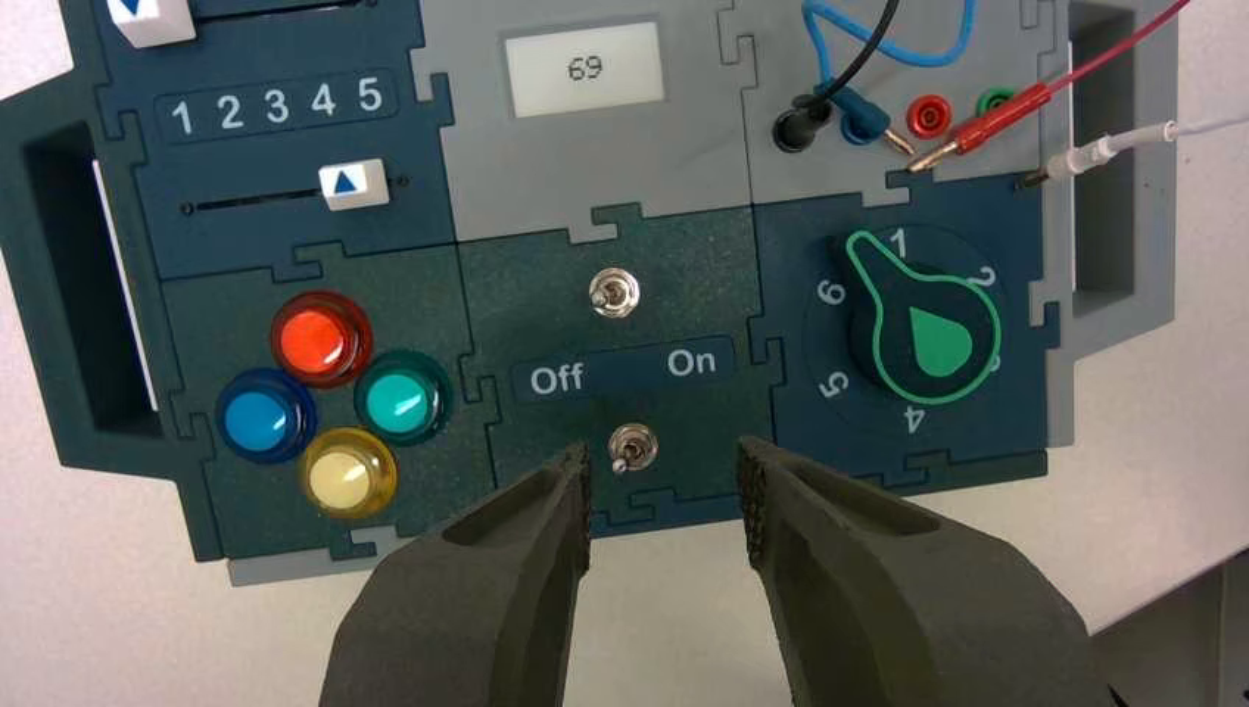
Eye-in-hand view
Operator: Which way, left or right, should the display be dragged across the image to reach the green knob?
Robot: right
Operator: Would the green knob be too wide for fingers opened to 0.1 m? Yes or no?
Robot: no
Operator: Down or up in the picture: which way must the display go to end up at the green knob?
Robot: down
